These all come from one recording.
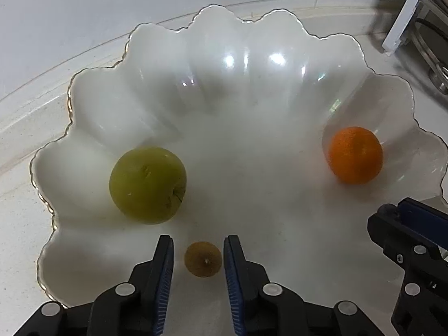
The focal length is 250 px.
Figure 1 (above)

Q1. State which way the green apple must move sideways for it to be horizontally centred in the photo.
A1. right

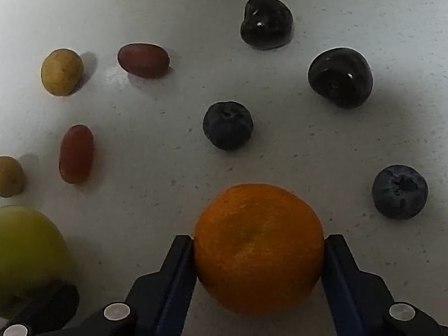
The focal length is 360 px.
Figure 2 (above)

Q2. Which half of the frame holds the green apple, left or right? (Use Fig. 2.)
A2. left

